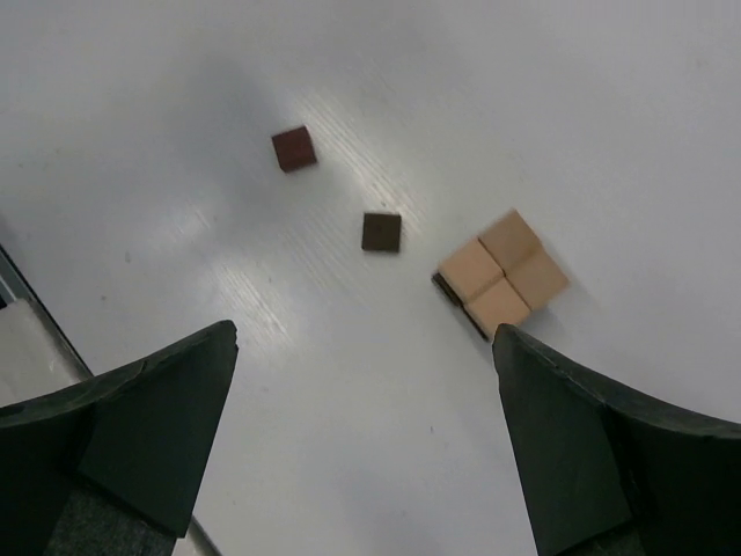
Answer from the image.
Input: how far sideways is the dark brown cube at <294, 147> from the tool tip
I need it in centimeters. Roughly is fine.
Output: I'd say 7 cm to the left.
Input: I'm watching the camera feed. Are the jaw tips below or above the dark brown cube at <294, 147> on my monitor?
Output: In the photo, the jaw tips are below the dark brown cube at <294, 147>.
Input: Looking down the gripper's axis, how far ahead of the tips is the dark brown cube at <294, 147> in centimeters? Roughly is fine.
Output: 23 cm from the fingertips.
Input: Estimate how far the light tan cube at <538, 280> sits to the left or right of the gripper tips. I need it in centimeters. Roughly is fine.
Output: It's 10 cm to the right.
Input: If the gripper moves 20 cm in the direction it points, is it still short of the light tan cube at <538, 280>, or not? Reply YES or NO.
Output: NO
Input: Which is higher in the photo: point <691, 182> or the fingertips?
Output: Point <691, 182> is higher in the photo.
